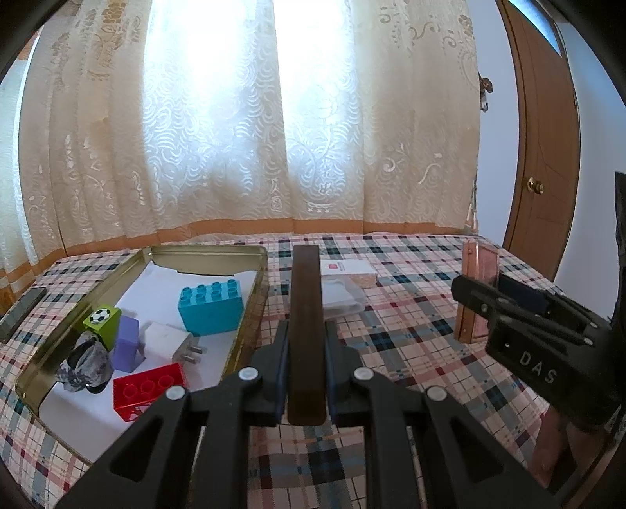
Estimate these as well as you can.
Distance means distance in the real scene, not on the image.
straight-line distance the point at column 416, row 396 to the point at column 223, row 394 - 62 millimetres
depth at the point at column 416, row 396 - 65 millimetres
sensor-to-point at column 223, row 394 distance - 63 millimetres
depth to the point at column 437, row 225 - 522 millimetres
